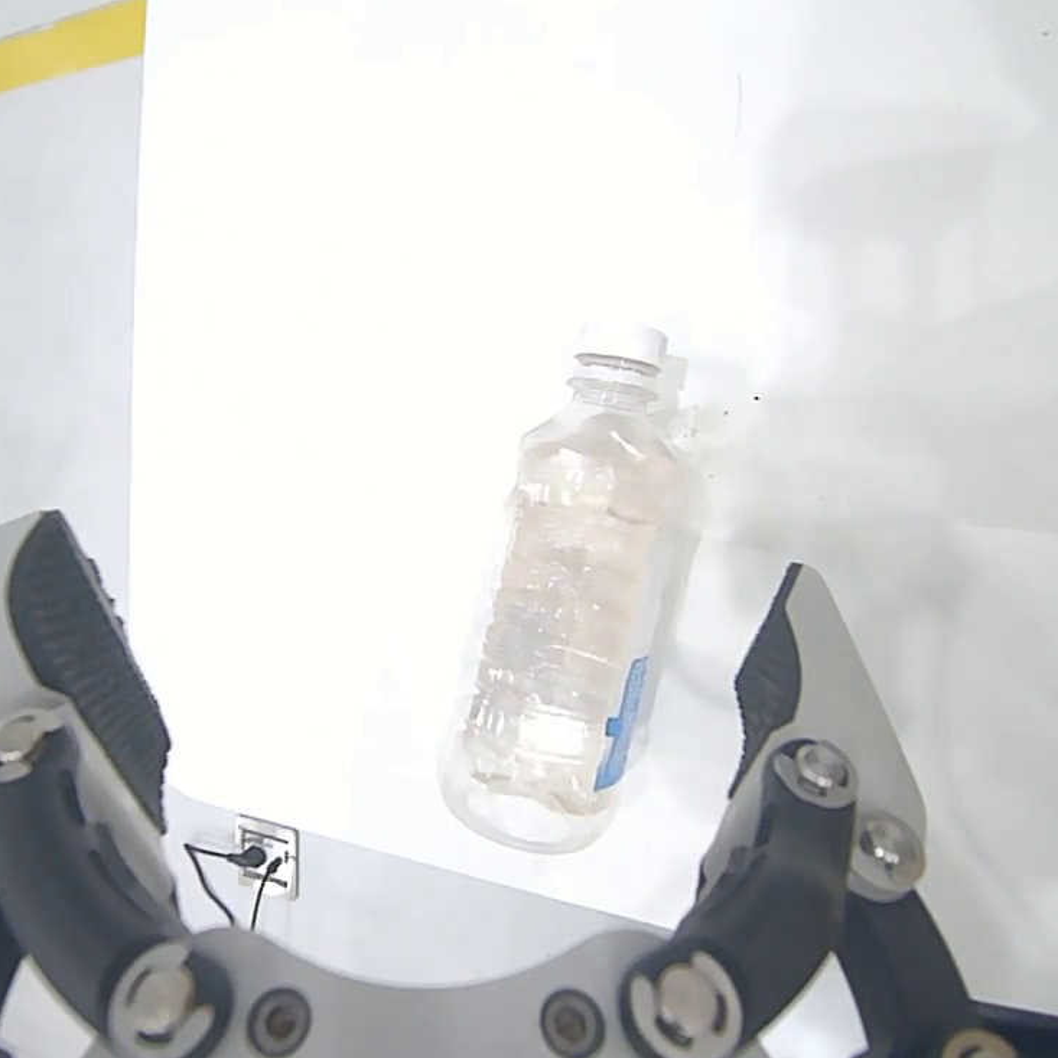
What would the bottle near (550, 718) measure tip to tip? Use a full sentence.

At its longest, the bottle near (550, 718) measures roughly 21.5 cm.

